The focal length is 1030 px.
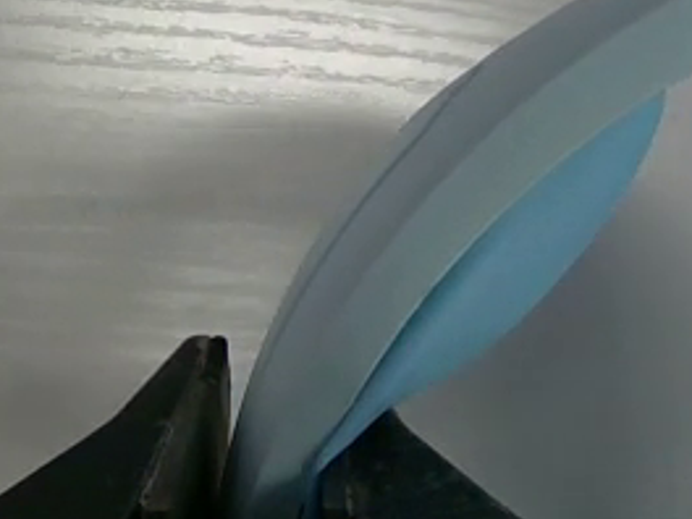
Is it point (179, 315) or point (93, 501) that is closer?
point (93, 501)

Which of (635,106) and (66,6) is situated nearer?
(635,106)

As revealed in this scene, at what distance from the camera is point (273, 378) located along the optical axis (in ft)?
0.310

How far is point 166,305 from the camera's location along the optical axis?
19.1 cm

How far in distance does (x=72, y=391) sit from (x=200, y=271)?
3.2cm

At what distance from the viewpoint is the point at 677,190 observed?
0.240m

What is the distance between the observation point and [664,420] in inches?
9.52

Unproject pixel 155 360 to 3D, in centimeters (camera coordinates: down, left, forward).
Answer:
(1.9, 3.6, 19.1)

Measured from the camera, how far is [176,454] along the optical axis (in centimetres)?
9.8

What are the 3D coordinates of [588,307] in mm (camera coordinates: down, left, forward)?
(11, -54, 231)

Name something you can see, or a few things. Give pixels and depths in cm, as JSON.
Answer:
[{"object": "headphones", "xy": [564, 51], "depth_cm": 8.6}]

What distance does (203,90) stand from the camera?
0.192m

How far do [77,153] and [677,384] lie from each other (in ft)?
0.484

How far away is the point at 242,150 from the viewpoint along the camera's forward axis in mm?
196

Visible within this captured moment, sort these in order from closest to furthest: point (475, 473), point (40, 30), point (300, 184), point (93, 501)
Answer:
1. point (93, 501)
2. point (40, 30)
3. point (300, 184)
4. point (475, 473)

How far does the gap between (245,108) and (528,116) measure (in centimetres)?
11.7

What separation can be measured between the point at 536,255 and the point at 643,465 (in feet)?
0.508

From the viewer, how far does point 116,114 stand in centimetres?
18.6
